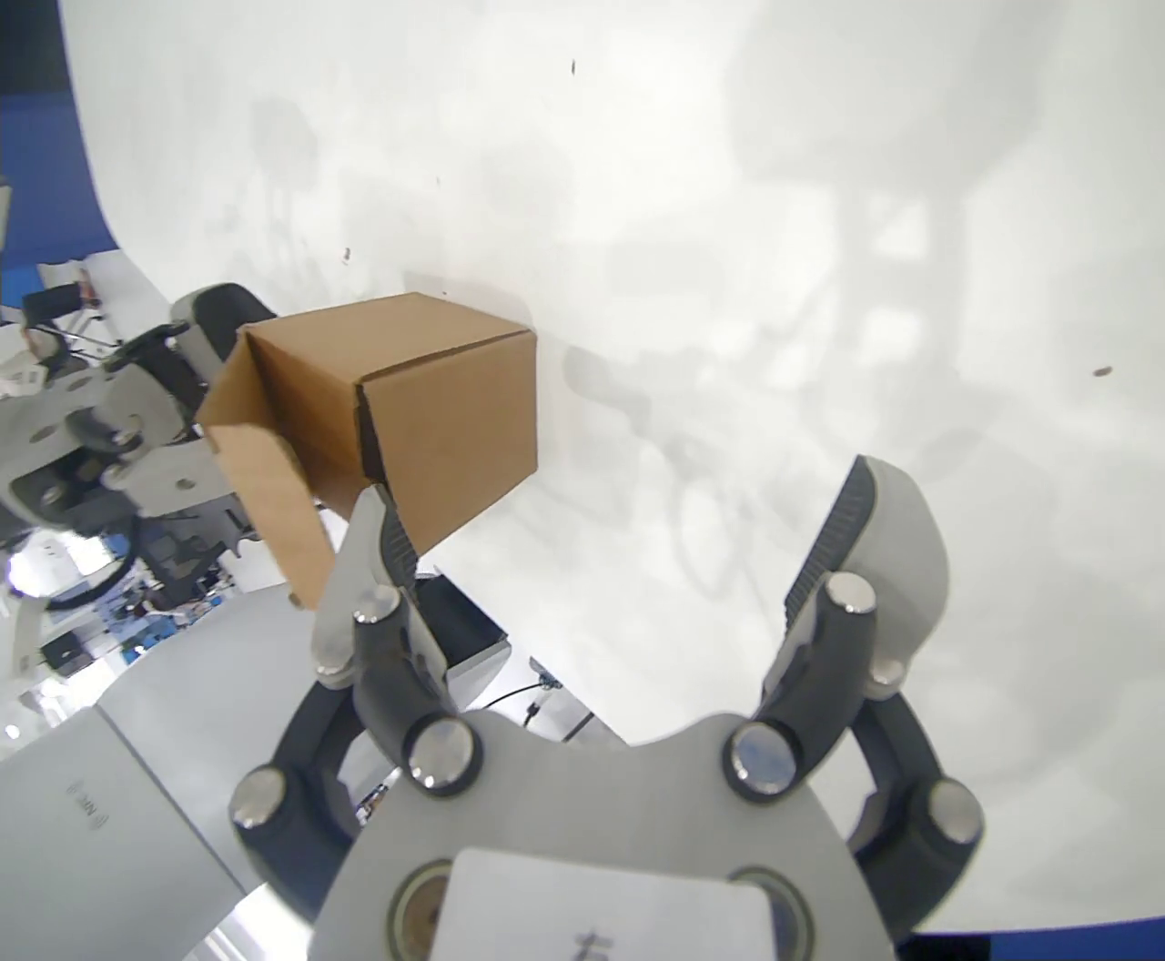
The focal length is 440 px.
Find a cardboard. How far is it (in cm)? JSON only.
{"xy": [410, 391], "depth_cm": 14.0}
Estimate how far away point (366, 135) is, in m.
0.185
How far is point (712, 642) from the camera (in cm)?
21.5
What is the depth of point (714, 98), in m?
0.116
